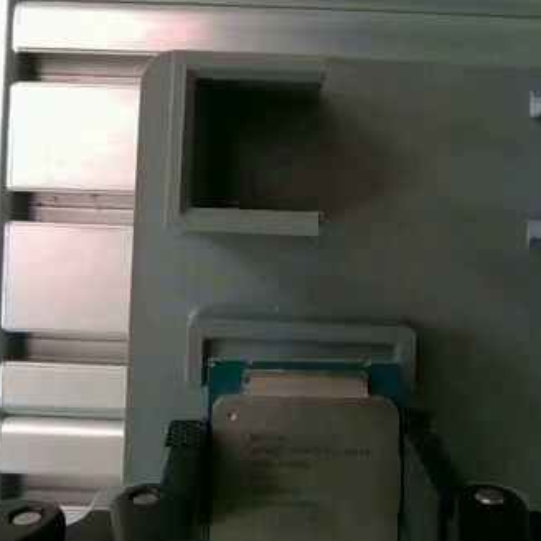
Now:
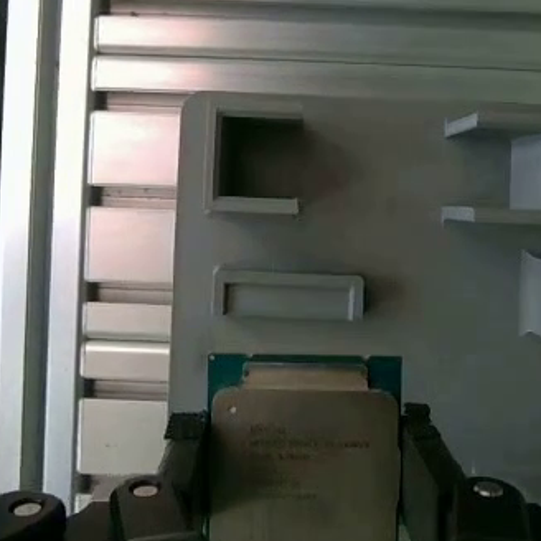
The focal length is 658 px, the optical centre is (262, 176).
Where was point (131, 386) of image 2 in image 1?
[67, 481]
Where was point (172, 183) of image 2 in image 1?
[129, 187]
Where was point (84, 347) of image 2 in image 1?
[1, 427]
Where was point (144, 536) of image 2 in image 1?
on the gripper
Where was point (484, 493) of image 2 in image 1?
on the gripper
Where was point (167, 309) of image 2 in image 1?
[120, 373]
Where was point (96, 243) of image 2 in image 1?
[18, 275]
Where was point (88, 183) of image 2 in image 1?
[7, 188]
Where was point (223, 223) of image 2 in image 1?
[203, 247]
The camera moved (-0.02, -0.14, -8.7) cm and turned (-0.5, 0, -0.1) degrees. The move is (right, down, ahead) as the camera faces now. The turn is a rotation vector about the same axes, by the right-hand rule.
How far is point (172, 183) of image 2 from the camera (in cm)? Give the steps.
In image 1: (129, 187)
Lens distortion: small
Corrected for the turn = (129, 187) rotated by (0.5, 0, 0.1) degrees = (129, 181)
Disparity in x = 129 - 172 = -43 px
Pixels from centre = 129 - 262 = -133 px
Depth = (focal length * move right - pixels from centre * move ahead) / disparity = (658 * (-0.02) - (-133) * (-8.7)) / (-43) = (-13.16 - 1157.1) / (-43) = -1170.26 / (-43) = 27.2 cm
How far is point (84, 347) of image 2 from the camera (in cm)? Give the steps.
In image 1: (1, 427)
Lens distortion: small
Corrected for the turn = (1, 427) rotated by (0.5, 0, 0.1) degrees = (1, 420)
Disparity in x = 1 - 84 = -83 px
Pixels from centre = 1 - 262 = -261 px
Depth = (focal length * move right - pixels from centre * move ahead) / disparity = (658 * (-0.02) - (-261) * (-8.7)) / (-83) = (-13.16 - 2270.7) / (-83) = -2283.86 / (-83) = 27.5 cm
